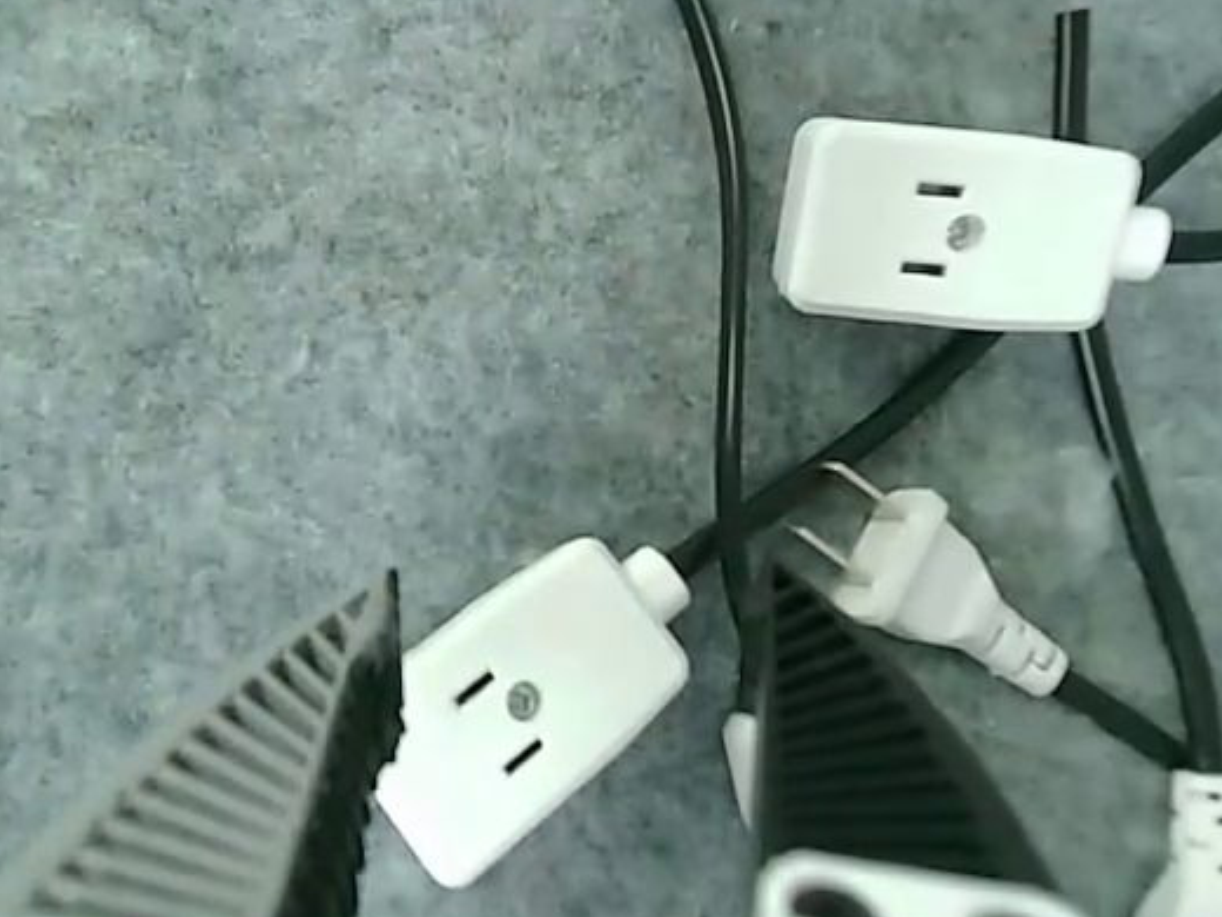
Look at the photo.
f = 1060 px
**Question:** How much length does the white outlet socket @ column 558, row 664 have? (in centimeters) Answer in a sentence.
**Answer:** The actual length of the white outlet socket @ column 558, row 664 is close to 5.5 centimeters.

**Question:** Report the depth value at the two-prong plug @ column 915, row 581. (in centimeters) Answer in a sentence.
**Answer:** The two-prong plug @ column 915, row 581 appears at a camera distance of 16.7 centimeters.

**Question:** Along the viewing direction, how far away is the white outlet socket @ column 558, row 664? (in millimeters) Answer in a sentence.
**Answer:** From the lens, the white outlet socket @ column 558, row 664 is about 155 millimeters away.

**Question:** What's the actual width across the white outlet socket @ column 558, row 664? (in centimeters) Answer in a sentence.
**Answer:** The span of the white outlet socket @ column 558, row 664 from edge to edge is 3.0 centimeters.

